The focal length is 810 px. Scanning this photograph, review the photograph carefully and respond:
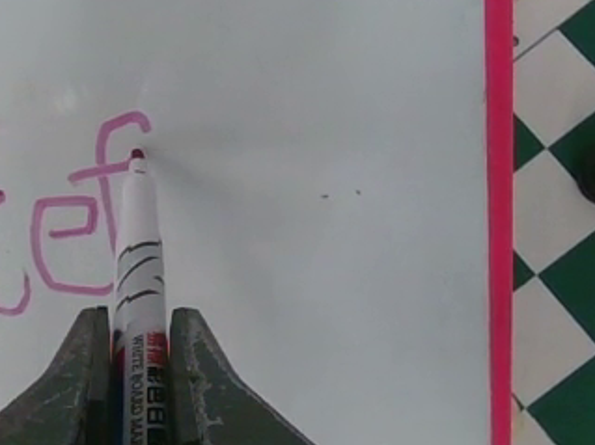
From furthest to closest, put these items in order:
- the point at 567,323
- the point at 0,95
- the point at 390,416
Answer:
the point at 567,323 → the point at 390,416 → the point at 0,95

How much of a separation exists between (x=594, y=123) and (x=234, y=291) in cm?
19.3

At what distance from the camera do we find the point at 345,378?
0.253m

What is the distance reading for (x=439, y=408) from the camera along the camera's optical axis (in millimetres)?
263

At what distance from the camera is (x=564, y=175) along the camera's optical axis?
0.347 metres

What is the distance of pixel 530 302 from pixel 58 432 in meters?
0.281

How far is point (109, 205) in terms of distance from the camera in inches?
8.26

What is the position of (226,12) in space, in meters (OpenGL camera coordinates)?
(-0.017, 0.048, -0.183)

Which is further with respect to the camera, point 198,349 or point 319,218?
point 319,218

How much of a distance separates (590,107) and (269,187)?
7.59 inches

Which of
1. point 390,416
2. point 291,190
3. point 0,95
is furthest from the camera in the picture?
point 390,416

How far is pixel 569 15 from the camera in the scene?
0.359 meters

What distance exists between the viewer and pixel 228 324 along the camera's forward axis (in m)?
0.236

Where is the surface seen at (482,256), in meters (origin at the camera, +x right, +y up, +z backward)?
(0.049, -0.009, -0.229)

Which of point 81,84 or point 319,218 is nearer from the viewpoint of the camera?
point 81,84

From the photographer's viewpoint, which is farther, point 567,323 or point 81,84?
point 567,323

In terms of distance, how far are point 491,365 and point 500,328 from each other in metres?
0.015

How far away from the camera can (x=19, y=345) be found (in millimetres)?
235

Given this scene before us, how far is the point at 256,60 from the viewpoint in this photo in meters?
0.190

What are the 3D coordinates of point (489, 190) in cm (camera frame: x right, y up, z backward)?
(4.8, 0.8, -21.7)

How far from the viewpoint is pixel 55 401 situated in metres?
0.092

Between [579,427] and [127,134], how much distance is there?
223mm

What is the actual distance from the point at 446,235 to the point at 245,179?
5.7cm
